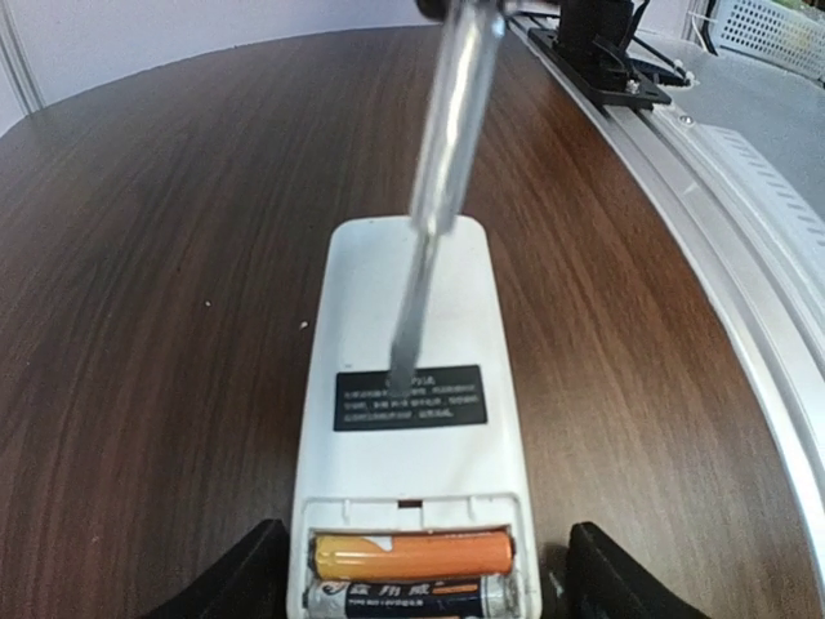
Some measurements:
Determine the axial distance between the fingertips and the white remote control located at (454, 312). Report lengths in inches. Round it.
2 inches
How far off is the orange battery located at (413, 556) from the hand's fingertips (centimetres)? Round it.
1 centimetre
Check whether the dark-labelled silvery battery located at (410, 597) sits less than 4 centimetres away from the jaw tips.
yes
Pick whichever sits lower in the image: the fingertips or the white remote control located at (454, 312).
the fingertips
